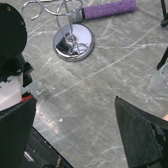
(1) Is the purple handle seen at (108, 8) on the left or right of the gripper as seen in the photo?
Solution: right
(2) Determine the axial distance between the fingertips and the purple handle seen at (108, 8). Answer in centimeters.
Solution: 42.9 cm
